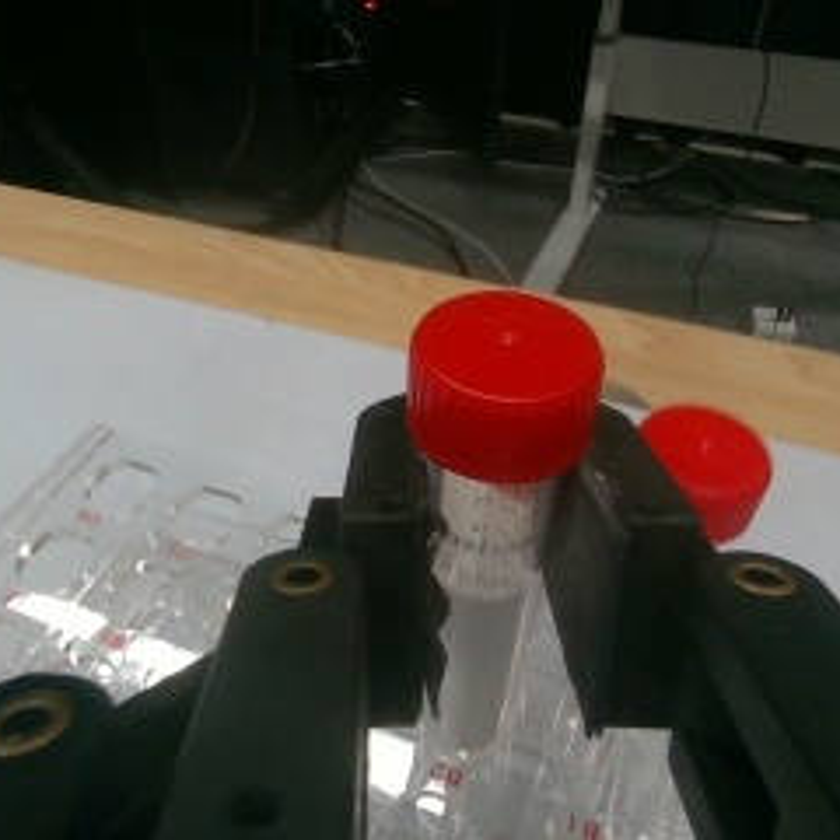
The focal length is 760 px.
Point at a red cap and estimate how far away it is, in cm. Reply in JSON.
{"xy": [502, 355], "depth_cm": 6.8}
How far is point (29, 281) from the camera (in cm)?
37.7
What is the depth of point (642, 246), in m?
1.609
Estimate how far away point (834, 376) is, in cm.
35.8
